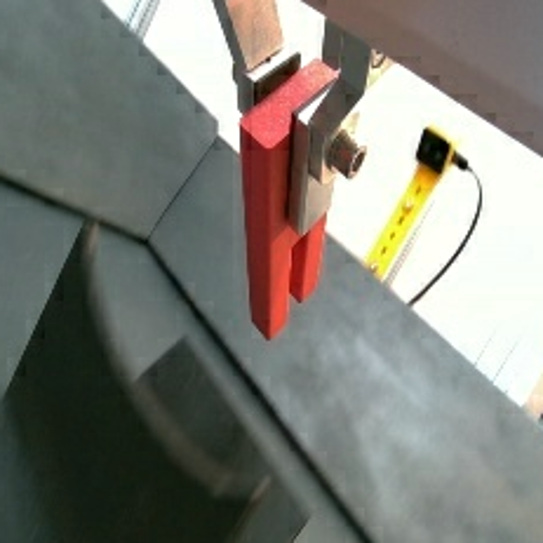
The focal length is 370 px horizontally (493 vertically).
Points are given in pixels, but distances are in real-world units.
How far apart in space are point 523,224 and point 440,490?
0.312 metres

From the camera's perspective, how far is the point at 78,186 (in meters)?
0.384

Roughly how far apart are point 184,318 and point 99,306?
240mm

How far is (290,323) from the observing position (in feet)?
1.341

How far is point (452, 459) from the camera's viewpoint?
33.8cm

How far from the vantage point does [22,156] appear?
33.4cm

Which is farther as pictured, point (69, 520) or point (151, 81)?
point (151, 81)

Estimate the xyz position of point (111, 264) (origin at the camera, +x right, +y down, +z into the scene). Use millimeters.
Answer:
(-159, -5, 361)

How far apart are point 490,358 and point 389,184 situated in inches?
8.91

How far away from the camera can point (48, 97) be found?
0.360m

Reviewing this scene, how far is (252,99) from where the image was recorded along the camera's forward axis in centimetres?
12.3

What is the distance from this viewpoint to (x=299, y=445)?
0.336m

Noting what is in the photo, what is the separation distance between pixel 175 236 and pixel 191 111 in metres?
0.170

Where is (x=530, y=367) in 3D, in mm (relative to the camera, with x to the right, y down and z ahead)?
(312, 87, 448)

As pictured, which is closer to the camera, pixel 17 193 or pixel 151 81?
pixel 17 193

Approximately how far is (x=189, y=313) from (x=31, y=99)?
22.2 cm

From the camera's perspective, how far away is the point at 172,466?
0.398ft

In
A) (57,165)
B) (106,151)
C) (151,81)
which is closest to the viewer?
(57,165)

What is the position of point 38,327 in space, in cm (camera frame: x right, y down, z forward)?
(-10.8, 2.0, 16.7)

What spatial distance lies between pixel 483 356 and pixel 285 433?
27.8 centimetres

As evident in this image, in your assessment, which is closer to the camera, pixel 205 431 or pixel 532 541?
pixel 205 431

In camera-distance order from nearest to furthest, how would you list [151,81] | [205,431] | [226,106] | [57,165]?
1. [205,431]
2. [57,165]
3. [151,81]
4. [226,106]

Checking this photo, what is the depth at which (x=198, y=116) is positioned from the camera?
22.41 inches
